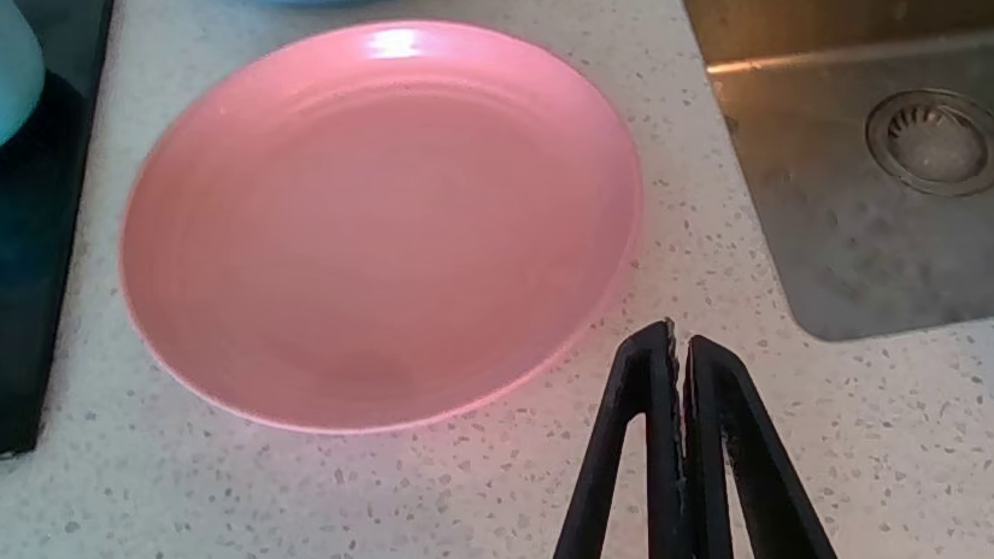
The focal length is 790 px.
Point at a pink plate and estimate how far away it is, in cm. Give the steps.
Pixel: (377, 222)
Opposite edges: (119, 257), (642, 195)
Span in pixels = √((642 − 119)² + (257 − 195)²) = 527 px
Real span ≈ 20.7 cm
Distance from the camera = focal length × real span ÷ span in pixels = 790 × 20.7 ÷ 527 = 31.0 cm
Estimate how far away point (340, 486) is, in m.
0.287
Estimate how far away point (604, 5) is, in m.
0.401
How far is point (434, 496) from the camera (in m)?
0.285
